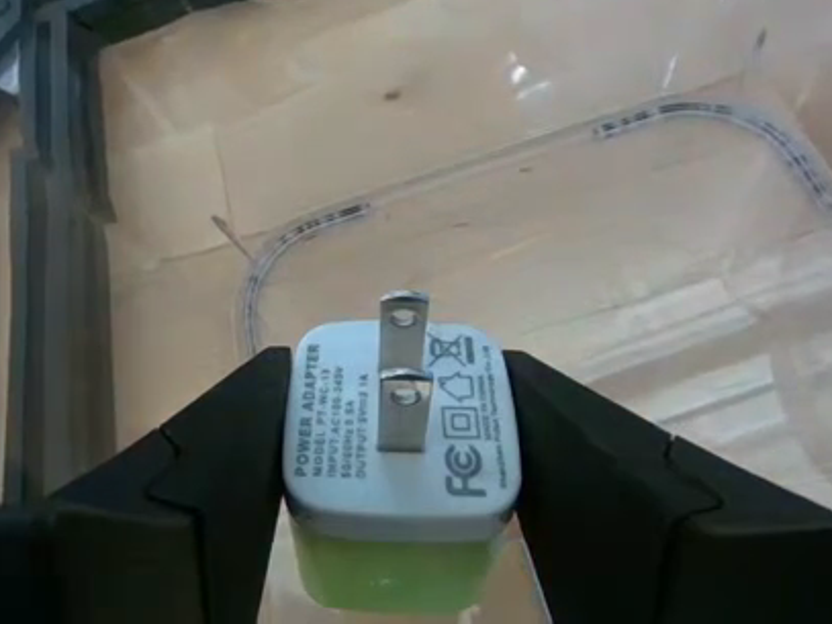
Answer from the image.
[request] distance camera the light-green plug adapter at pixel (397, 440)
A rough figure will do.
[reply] about 0.09 m
